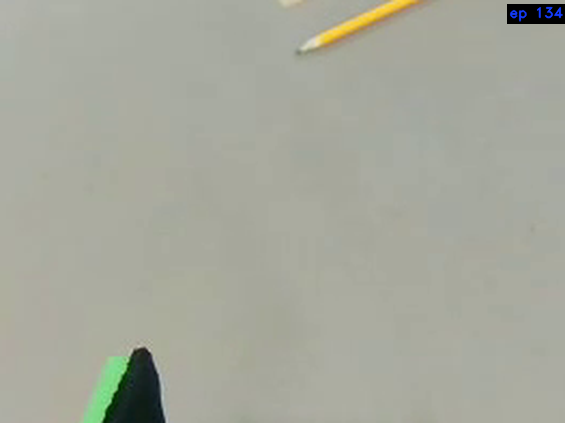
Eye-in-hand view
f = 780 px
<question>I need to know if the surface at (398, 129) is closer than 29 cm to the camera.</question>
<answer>no</answer>
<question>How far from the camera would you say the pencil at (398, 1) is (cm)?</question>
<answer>54.4 cm</answer>
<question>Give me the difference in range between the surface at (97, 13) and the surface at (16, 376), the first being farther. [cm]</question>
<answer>8.2 cm</answer>
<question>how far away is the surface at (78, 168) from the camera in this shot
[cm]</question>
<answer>50.9 cm</answer>
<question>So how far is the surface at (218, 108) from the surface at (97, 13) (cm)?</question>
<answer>12.0 cm</answer>
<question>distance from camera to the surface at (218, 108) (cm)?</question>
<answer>52.3 cm</answer>
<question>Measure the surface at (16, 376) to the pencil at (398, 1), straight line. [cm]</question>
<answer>36.6 cm</answer>
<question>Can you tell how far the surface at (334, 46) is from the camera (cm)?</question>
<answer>53.7 cm</answer>
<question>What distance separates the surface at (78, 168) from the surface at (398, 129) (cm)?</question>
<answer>21.5 cm</answer>
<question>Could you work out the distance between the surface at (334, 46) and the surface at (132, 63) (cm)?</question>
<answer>14.2 cm</answer>
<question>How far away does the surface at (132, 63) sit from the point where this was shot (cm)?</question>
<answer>53.4 cm</answer>
